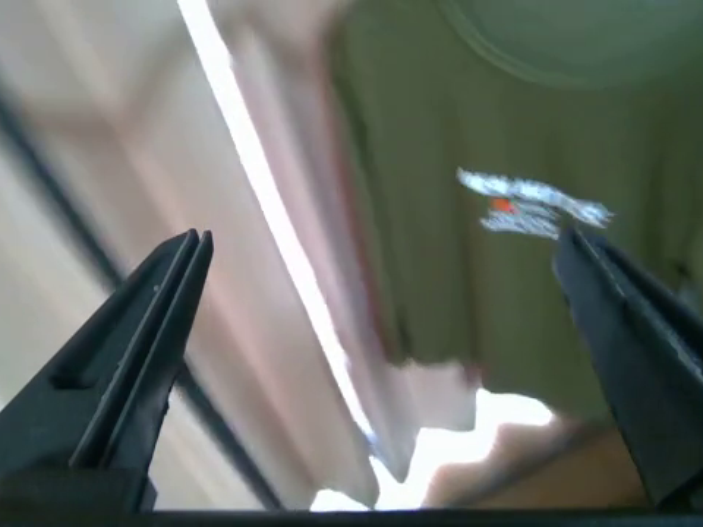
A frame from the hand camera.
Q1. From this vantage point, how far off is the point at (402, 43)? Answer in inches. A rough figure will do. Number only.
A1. 17

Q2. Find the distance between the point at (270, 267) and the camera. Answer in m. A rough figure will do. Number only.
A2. 0.61

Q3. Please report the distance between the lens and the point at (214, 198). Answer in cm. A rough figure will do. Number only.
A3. 53

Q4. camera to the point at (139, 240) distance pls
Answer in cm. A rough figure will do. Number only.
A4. 53

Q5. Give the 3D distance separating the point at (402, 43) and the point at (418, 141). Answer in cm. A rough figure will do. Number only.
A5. 10

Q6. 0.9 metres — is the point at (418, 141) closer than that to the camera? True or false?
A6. true

